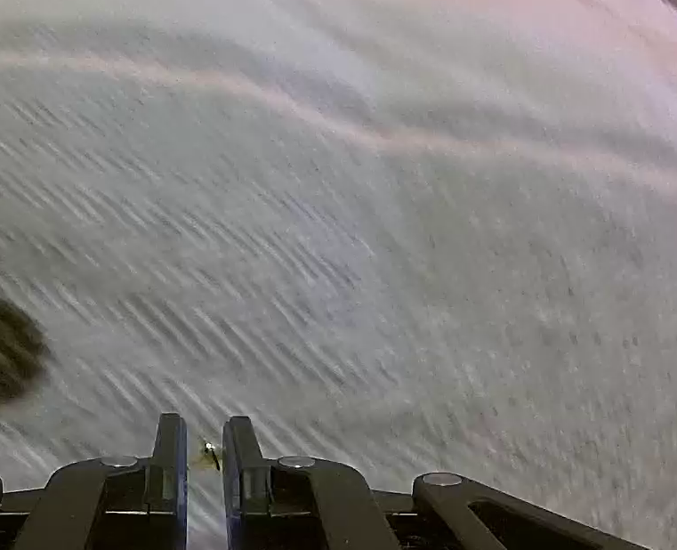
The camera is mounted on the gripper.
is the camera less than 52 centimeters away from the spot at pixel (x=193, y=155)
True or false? true
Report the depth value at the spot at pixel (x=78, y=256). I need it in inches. 9.3 inches
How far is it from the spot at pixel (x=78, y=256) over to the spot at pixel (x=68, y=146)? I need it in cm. 7.2 centimeters
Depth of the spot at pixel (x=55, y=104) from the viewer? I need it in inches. 11.9 inches
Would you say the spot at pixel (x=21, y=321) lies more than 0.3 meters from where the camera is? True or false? false
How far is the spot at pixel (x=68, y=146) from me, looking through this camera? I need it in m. 0.280 meters
